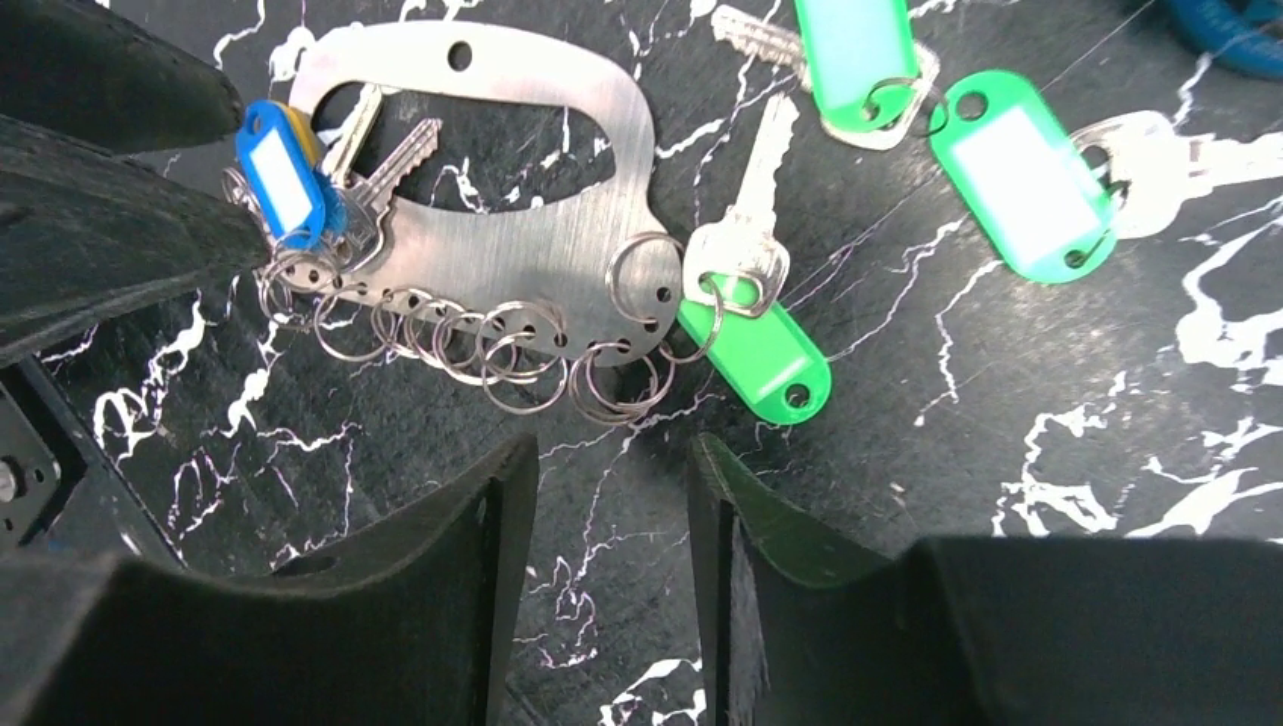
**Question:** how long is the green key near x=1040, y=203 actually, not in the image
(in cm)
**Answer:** Around 4.9cm long.

